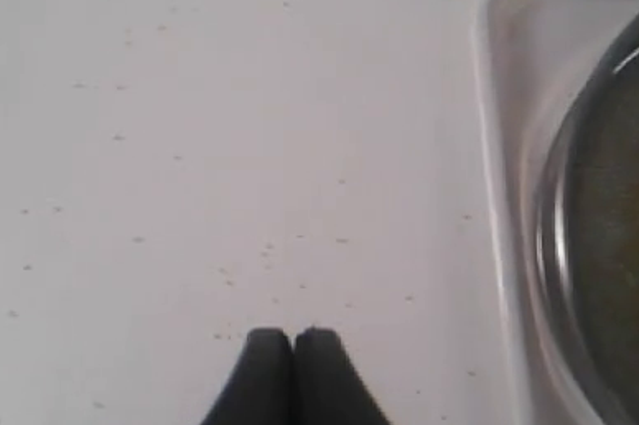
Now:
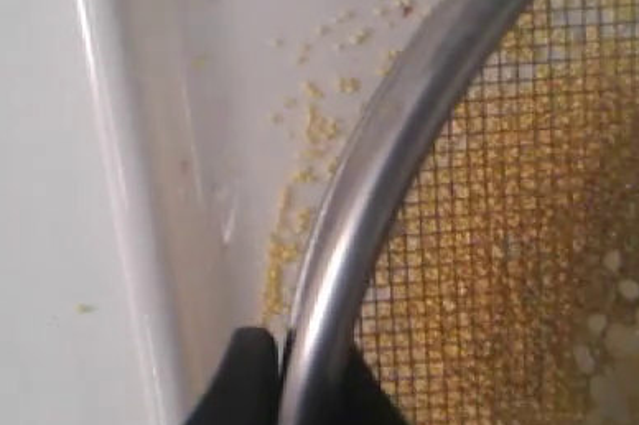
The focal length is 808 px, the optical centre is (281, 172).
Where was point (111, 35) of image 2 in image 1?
[485, 84]
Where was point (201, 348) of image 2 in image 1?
[525, 249]
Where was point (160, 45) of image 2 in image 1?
[509, 91]
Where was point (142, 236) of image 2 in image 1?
[496, 183]
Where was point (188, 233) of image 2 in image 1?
[520, 185]
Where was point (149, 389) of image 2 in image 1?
[493, 273]
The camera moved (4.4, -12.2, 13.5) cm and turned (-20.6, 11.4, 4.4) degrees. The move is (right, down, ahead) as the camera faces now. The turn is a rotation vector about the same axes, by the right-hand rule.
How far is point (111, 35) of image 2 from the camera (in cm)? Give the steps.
In image 1: (485, 84)
Lens distortion: small
Corrected for the turn = (485, 84) rotated by (20.6, -11.4, -4.4) degrees = (312, -240)
Parallax in y = -240 - 35 = -275 px
Pixels from centre = -240 - 172 = -412 px
Depth = (focal length × move down - pixels from centre × move ahead) / parallax = (808 × (-12.2) - (-412) × 13.5) / (-275) = (-9857.6 - (-5562)) / (-275) = -4295.6 / (-275) = 15.6 cm
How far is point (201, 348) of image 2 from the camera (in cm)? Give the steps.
In image 1: (525, 249)
Lens distortion: small
Corrected for the turn = (525, 249) rotated by (20.6, -11.4, -4.4) degrees = (355, -58)
Parallax in y = -58 - 348 = -406 px
Pixels from centre = -58 - 172 = -230 px
Depth = (focal length × move down - pixels from centre × move ahead) / parallax = (808 × (-12.2) - (-230) × 13.5) / (-406) = (-9857.6 - (-3105)) / (-406) = -6752.6 / (-406) = 16.6 cm
